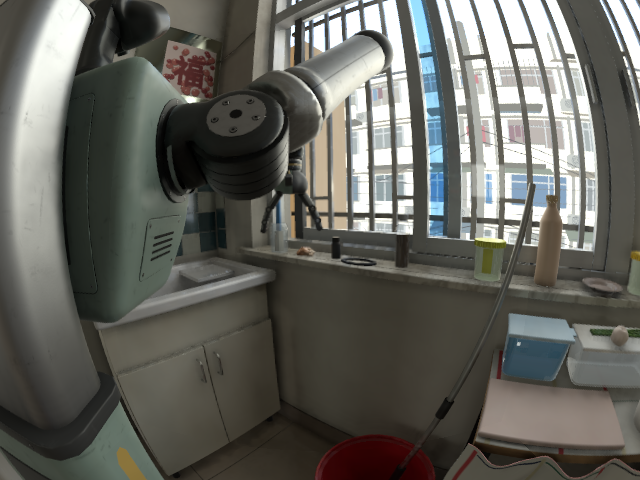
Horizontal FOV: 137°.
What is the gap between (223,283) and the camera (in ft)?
2.861

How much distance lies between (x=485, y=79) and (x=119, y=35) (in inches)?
552.58

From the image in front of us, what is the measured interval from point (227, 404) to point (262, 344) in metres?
0.302

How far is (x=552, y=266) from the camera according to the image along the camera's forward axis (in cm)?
48.7

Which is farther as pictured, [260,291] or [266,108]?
[260,291]

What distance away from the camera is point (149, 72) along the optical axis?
18.8 centimetres

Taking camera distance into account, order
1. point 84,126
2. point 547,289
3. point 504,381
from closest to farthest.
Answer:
point 84,126 → point 504,381 → point 547,289

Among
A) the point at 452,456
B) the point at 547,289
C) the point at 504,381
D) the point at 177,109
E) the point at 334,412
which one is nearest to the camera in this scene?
the point at 177,109

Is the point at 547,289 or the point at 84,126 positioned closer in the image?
the point at 84,126

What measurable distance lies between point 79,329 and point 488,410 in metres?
0.581

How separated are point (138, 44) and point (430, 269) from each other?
866 millimetres

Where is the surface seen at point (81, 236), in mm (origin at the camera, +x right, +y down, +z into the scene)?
(-225, -3, 183)

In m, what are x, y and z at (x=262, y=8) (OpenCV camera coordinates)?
(-0.297, -1.197, 1.003)

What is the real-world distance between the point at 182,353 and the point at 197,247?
60.2 cm

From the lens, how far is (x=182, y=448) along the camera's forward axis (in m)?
0.714

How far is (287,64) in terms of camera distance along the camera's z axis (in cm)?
120.2

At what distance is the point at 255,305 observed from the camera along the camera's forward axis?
40.59 inches

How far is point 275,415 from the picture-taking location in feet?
3.952

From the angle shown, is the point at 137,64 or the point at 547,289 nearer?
the point at 137,64

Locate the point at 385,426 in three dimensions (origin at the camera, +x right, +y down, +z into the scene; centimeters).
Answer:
(25.2, 71.8, 84.0)

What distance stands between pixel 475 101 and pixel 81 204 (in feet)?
22.931

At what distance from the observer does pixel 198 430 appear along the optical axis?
0.781 metres

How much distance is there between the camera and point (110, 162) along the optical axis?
0.180 metres
